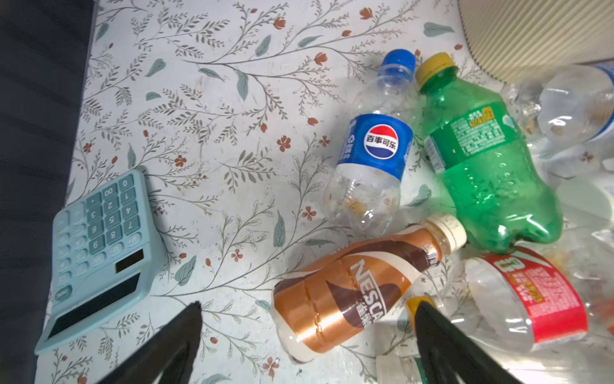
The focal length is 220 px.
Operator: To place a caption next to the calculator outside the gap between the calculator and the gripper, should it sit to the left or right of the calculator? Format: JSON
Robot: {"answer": "left"}
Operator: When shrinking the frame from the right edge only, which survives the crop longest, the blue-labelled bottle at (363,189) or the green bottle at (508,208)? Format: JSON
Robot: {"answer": "the blue-labelled bottle"}
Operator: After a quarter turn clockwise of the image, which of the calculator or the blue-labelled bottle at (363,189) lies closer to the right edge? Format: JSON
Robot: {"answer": "the blue-labelled bottle"}
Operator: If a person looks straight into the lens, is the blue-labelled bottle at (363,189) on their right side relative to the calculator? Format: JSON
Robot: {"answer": "no"}
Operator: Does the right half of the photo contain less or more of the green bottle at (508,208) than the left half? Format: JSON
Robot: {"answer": "more"}
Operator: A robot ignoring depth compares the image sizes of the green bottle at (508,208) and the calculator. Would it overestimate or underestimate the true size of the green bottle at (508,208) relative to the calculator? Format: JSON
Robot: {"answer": "overestimate"}
